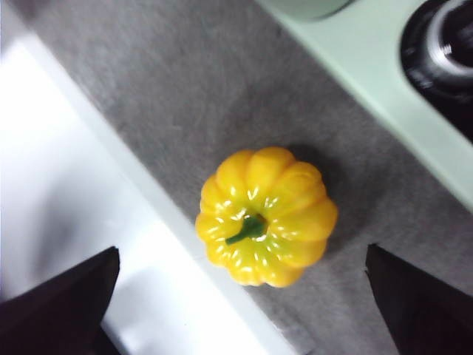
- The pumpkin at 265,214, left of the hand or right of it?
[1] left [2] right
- 2
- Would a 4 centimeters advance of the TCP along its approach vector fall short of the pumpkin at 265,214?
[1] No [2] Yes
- 2
